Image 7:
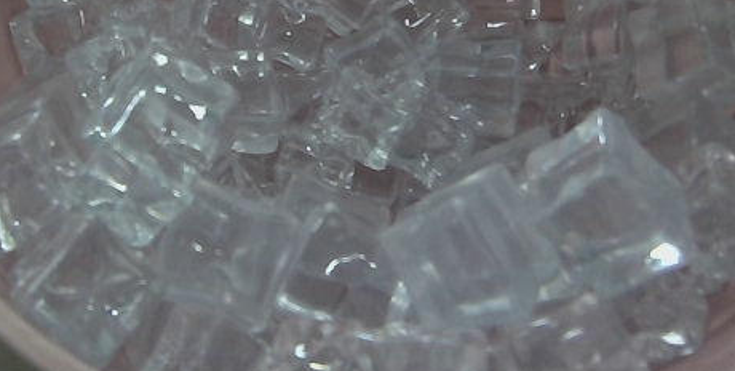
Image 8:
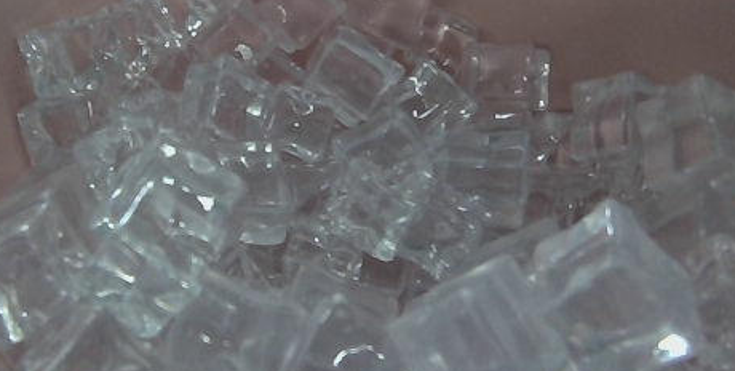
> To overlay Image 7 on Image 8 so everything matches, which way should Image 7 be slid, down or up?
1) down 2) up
1)
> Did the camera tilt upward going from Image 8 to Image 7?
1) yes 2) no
2)
